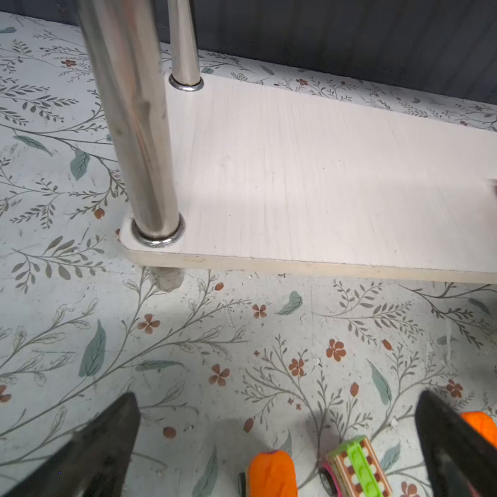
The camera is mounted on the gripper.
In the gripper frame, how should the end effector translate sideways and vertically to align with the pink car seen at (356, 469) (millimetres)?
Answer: 46 millimetres to the right, 87 millimetres down
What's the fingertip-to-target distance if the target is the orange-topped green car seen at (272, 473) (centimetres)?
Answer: 7.8 centimetres
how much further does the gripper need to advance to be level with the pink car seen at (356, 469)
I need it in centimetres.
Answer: 2.7 centimetres
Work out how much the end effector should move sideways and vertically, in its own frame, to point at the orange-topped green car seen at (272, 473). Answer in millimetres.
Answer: 1 millimetre to the left, then 75 millimetres down
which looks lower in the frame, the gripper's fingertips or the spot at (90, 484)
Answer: the spot at (90, 484)
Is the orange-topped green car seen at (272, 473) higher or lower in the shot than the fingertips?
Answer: lower
